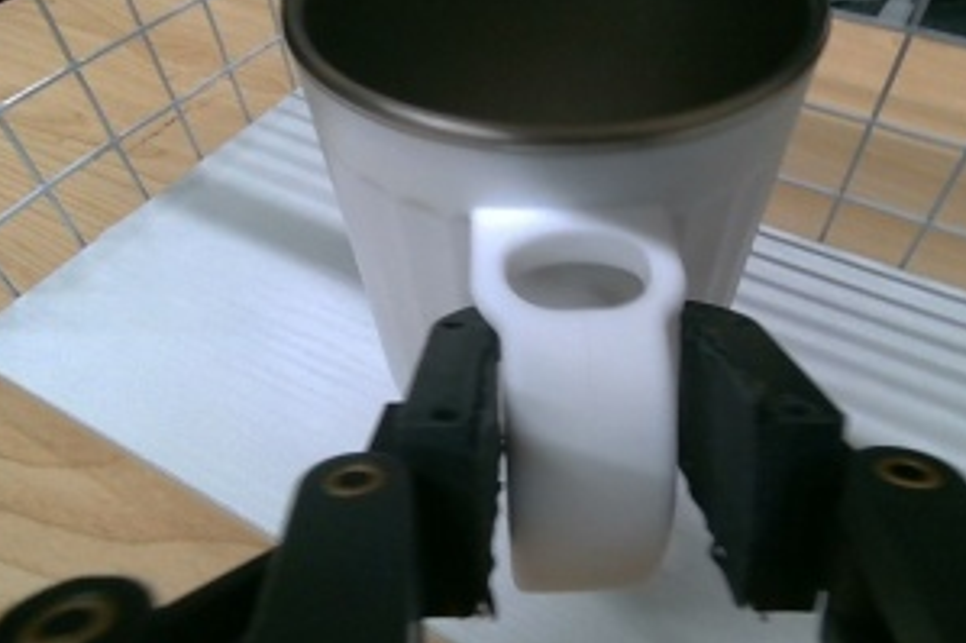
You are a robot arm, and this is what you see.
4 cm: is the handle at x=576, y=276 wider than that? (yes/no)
No.
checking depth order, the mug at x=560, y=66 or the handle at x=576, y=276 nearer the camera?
The handle.
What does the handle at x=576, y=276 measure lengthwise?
4.4 cm.
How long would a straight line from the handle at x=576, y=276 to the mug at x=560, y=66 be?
9.4 cm.
